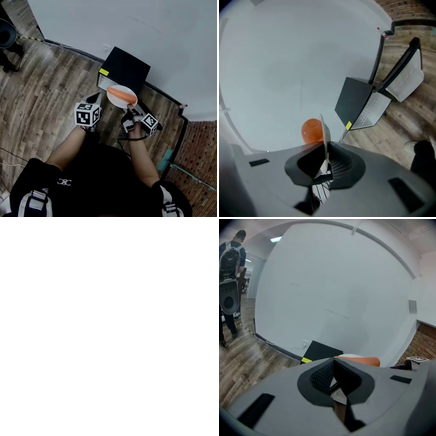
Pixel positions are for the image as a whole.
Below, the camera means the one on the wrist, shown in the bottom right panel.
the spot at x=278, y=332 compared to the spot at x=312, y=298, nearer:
the spot at x=312, y=298
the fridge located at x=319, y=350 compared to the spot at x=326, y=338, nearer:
the fridge located at x=319, y=350
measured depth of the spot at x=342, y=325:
28 inches
